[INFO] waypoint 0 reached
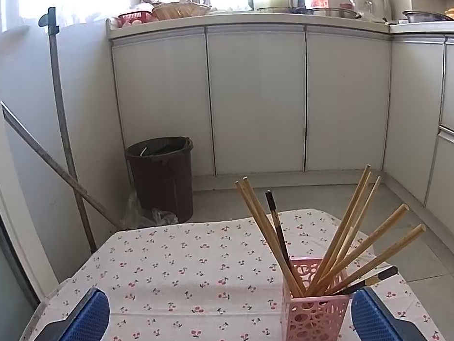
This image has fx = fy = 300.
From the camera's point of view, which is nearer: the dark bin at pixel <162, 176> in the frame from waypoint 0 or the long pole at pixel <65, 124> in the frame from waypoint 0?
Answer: long pole
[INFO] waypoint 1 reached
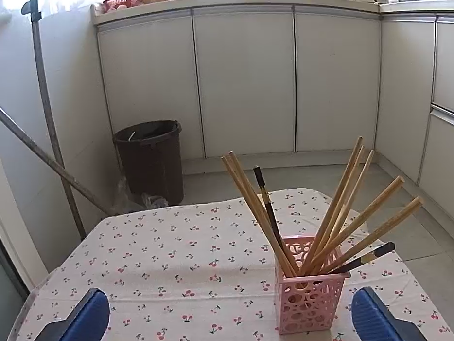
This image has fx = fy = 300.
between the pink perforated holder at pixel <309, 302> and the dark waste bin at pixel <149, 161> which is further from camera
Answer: dark waste bin
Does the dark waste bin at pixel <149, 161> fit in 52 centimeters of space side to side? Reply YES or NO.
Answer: YES
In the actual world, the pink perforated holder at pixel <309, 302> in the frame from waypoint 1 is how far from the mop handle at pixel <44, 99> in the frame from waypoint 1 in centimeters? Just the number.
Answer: 66.6
